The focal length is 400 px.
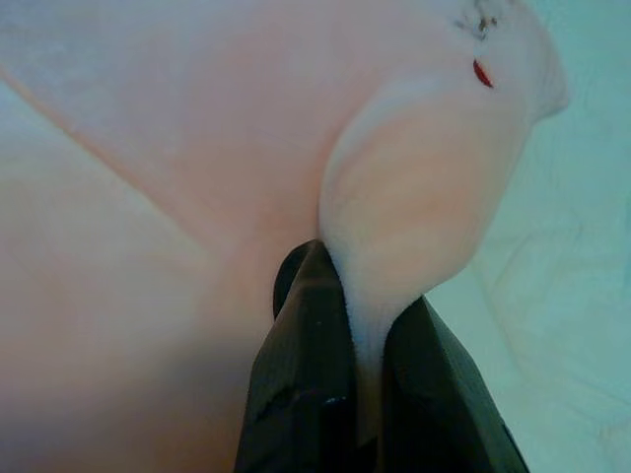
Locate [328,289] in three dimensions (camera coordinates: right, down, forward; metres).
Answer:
(0.002, 0.009, 0.067)

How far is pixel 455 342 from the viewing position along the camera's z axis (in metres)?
0.065

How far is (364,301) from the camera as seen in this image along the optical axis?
0.069 metres

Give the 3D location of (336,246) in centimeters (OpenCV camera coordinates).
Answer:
(0.5, 0.2, 8.3)

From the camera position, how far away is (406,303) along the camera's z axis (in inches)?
2.65

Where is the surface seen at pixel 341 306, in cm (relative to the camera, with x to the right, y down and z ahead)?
(0.5, 1.2, 6.6)

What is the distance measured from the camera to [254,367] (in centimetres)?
6.5

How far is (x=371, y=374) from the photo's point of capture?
6.4cm

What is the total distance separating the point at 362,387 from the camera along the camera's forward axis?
2.55 inches

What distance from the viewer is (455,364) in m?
0.060

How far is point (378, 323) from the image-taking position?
66 mm

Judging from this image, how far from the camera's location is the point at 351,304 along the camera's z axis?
0.069 meters
